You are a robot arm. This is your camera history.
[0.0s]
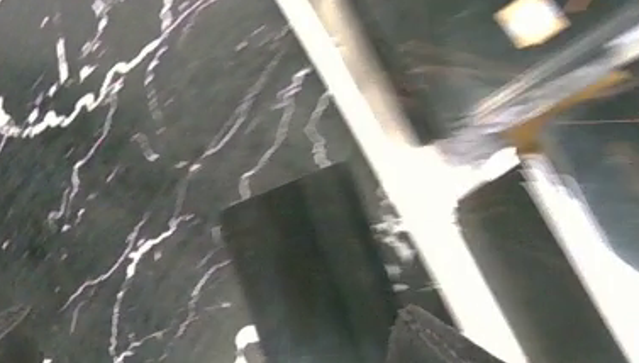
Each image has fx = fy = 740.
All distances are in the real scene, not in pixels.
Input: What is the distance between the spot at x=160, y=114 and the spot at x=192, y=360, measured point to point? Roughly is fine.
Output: Around 9 cm.
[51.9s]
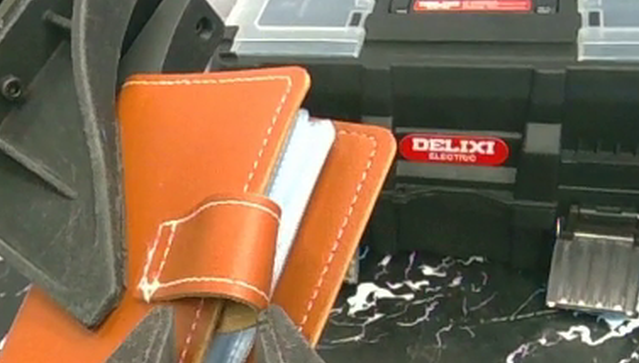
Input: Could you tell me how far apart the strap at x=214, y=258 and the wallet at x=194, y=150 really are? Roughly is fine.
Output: Somewhere around 4 cm.
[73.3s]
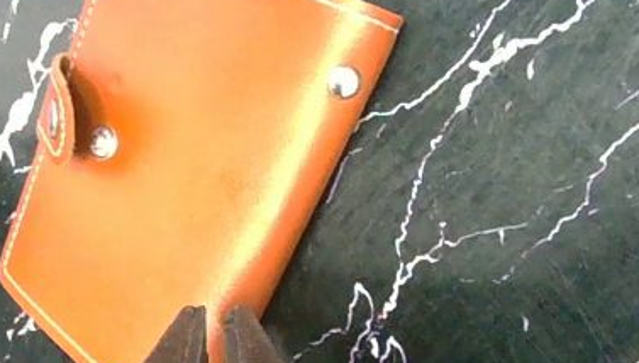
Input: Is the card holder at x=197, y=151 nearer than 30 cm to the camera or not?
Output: Yes
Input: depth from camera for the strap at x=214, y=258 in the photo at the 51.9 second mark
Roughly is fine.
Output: 15 cm.
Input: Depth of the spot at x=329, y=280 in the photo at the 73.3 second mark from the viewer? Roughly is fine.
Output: It's roughly 16 cm from the lens.
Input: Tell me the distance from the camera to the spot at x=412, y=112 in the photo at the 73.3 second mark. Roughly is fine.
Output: 15 cm from the camera.
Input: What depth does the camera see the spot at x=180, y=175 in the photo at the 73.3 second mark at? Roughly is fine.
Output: About 16 cm from the camera.
